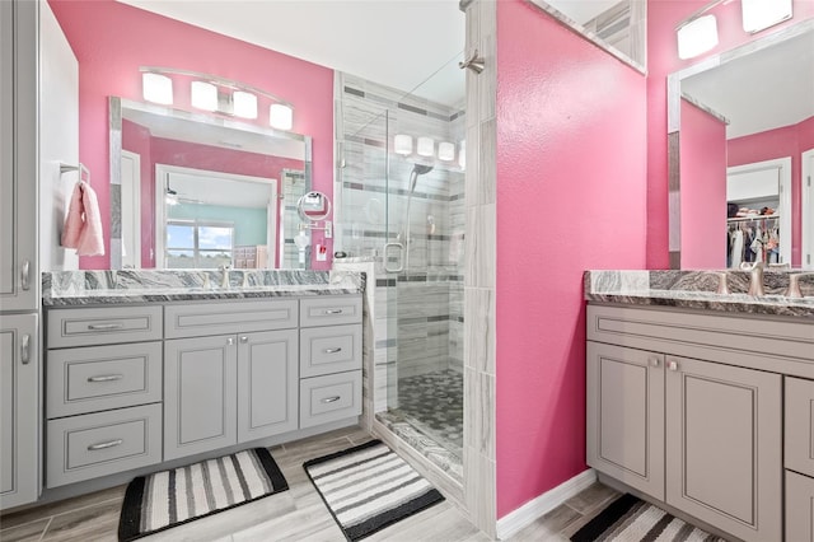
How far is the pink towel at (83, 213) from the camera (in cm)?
178.6
